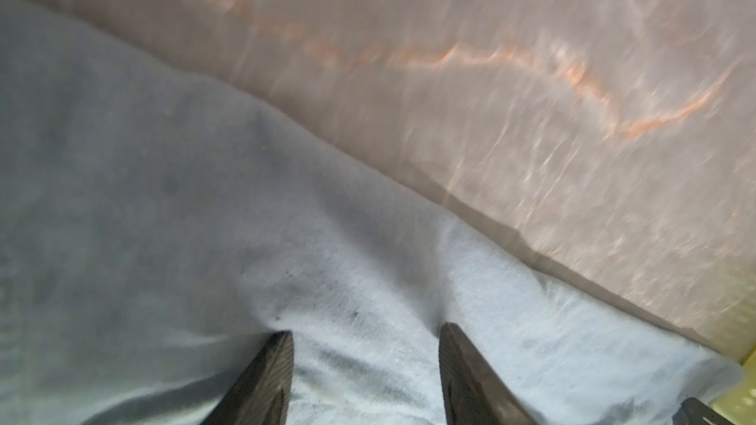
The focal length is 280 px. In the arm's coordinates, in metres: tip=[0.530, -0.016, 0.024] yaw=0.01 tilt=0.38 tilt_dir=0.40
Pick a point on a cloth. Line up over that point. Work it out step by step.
Cloth: pixel (223, 249)
Where the gripper would land: (359, 335)
Gap right in the image ≈ -0.038 m
Gap up in the image ≈ 0.038 m
Image right, in the arm's axes = (cos(yaw), sin(yaw)) = (cos(0.01), sin(0.01)) = (1.000, 0.010)
Image up, in the arm's axes = (-sin(yaw), cos(yaw)) = (-0.010, 1.000)
Move = gap right * image right + gap up * image up = -0.038 * (1.000, 0.010) + 0.038 * (-0.010, 1.000) = (-0.038, 0.038) m
New position = tip + move = (0.530, -0.016) + (-0.038, 0.038) = (0.492, 0.022) m
Distance to move = sqrt((-0.038)^2 + 0.038^2) = 0.054 m
Lined up to begin with (within 0.02 m)? 0.054 >= 0.02, so no
